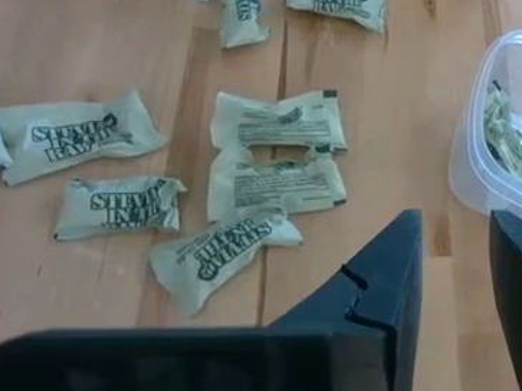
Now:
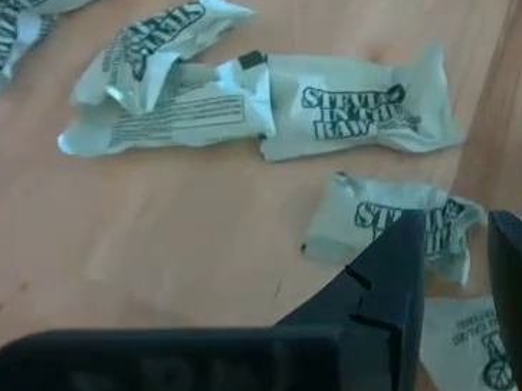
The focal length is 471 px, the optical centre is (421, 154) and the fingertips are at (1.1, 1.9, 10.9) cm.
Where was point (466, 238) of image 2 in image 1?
[176, 201]
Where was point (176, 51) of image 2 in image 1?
out of view
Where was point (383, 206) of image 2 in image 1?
[110, 193]
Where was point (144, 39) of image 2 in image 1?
out of view
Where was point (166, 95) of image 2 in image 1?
out of view
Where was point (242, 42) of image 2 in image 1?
out of view
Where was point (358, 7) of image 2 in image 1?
[68, 63]
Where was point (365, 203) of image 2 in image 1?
[97, 194]
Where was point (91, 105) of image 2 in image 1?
out of view
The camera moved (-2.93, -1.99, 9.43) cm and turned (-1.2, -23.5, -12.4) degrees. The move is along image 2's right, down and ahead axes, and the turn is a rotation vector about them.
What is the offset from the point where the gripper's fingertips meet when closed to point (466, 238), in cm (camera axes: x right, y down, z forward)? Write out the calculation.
Same point in image 1: (176, 201)
Lens distortion: small
Corrected for the turn = (176, 201) rotated by (1.2, 23.5, 12.4) degrees = (384, 158)
Parallax in x = 384 - 466 = -82 px
Pixels from centre = 384 - 421 = -37 px
Depth = (focal length * move right - pixels from centre * move ahead) / parallax = (471 * (-2.93) - (-37) * 9.43) / (-82) = (-1380.03 - (-348.91)) / (-82) = -1031.12 / (-82) = 12.6 cm
Right of the camera = (x - centre x) * depth / focal length = (466 - 421) * 12.6 / 471 = 1.2 cm
Down from the camera = (y - centre y) * depth / focal length = (238 - 154) * 12.6 / 471 = 2.2 cm
From the fingertips = (right, down, depth) - fingertips = (1.2, 2.2, 12.6) - (1.1, 1.9, 10.9) = (0.1, 0.3, 1.7) cm
Between the fingers? maybe
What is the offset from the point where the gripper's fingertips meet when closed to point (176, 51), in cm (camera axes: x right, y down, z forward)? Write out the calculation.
Same point in image 1: out of view, so can't triangulate
Depth: about 13.7 cm
Right of the camera = (x - centre x) * depth / focal length = (176 - 421) * 13.7 / 471 = -7.1 cm
Down from the camera = (y - centre y) * depth / focal length = (51 - 154) * 13.7 / 471 = -3.0 cm
From the fingertips = (right, down, depth) - fingertips = (-7.1, -3.0, 13.7) - (1.1, 1.9, 10.9) = (-8.2, -4.9, 2.8) cm
Between the fingers? no
